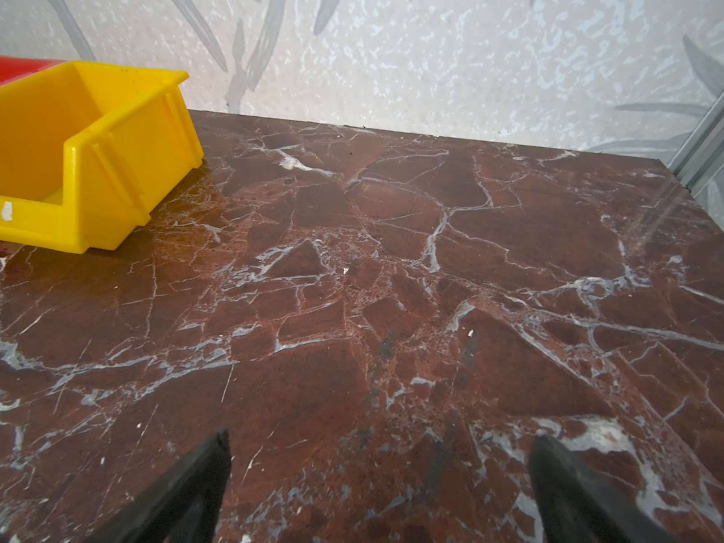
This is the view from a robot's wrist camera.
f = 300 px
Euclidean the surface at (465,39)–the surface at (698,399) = 371 mm
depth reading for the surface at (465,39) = 344 mm
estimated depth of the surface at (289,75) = 407 mm
